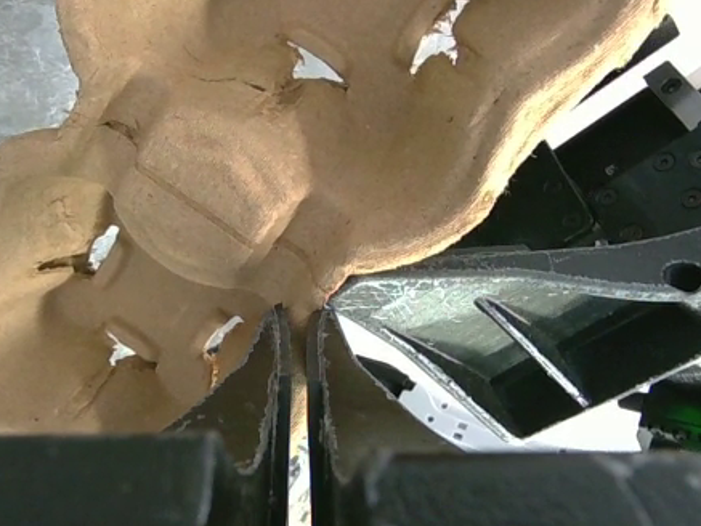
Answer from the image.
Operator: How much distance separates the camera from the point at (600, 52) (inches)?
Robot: I'd estimate 4.5 inches.
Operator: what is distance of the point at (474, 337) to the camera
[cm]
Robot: I'd estimate 16.6 centimetres.
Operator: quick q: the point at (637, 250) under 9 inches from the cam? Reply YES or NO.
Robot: YES.
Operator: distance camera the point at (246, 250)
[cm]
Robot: 13.6 centimetres from the camera.
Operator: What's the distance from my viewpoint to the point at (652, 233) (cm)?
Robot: About 18.7 centimetres.
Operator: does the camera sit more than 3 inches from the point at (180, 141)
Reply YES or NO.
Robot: YES.
